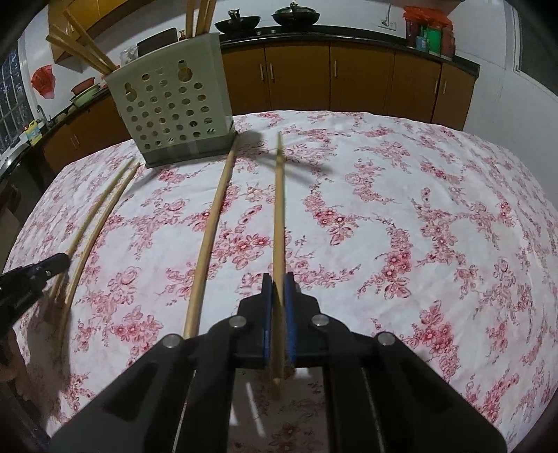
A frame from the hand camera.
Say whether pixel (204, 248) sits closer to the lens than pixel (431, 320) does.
No
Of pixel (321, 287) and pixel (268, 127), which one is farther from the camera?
Pixel (268, 127)
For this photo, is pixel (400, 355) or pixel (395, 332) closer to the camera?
Pixel (400, 355)
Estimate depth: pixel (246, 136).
0.259 m
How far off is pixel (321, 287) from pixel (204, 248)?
0.086 m
